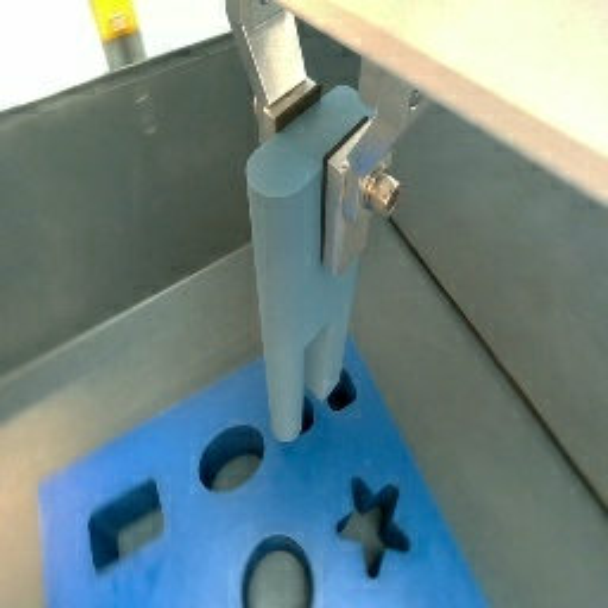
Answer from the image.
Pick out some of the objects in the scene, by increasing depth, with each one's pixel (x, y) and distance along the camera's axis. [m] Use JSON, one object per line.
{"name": "blue shape sorting board", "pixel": [136, 521], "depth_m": 0.264}
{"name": "yellow and gray cylinder", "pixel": [117, 22], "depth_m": 0.300}

